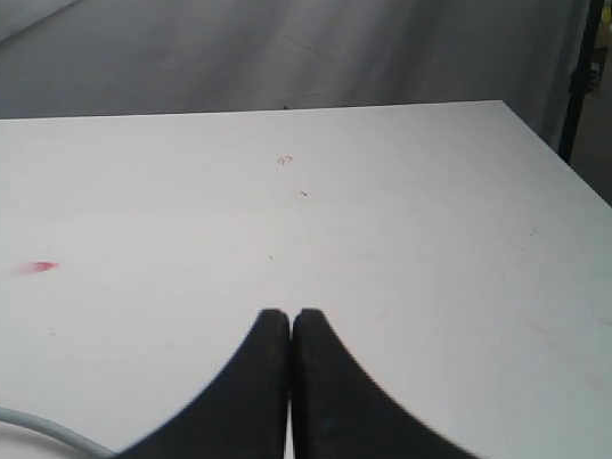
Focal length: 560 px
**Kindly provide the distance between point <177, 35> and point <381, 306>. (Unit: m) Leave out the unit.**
0.672

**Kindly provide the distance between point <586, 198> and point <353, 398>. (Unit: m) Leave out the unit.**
0.498

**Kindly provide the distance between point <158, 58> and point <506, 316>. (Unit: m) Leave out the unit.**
0.727

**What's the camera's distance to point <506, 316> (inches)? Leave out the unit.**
15.2

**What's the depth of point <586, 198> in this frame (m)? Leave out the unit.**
0.514

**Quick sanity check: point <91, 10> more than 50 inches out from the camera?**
no

